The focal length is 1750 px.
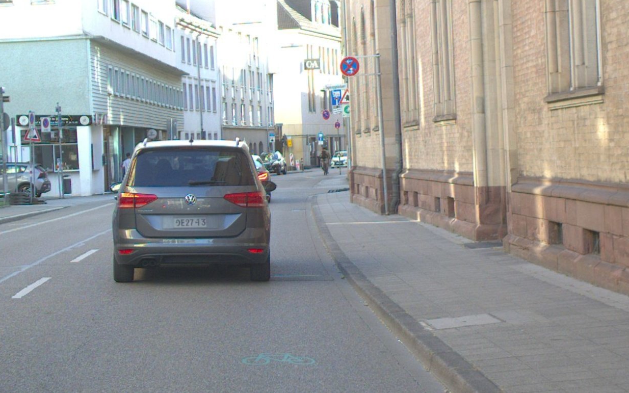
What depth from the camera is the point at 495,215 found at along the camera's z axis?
2375cm

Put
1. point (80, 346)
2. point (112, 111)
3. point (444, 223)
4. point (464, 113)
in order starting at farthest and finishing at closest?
point (112, 111)
point (444, 223)
point (464, 113)
point (80, 346)

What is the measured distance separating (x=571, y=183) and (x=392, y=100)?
786 inches

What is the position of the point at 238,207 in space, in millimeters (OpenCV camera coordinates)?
(-813, 111, 18601)

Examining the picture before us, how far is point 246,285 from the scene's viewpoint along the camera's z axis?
63.2 ft

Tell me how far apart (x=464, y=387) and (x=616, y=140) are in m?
5.50

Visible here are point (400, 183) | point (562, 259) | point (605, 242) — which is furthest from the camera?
point (400, 183)

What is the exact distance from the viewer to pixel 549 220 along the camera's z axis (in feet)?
63.7

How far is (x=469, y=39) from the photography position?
26390 mm

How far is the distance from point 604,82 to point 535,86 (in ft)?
11.7

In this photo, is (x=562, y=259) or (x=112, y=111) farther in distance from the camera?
(x=112, y=111)

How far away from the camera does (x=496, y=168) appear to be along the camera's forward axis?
2372cm

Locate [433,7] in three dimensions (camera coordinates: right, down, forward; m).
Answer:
(2.12, -3.34, 31.15)

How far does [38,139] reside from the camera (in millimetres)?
69921

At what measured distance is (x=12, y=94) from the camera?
6972 centimetres

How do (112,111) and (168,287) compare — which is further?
(112,111)

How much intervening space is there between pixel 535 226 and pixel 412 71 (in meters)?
15.2

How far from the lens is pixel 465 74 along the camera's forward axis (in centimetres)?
2770

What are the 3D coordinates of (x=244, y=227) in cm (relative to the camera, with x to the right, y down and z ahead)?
(-75, 32, 1860)

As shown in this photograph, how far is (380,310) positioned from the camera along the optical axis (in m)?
16.5

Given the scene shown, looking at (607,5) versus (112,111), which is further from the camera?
(112,111)

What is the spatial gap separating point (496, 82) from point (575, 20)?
17.7ft

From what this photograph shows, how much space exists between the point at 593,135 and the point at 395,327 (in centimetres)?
333
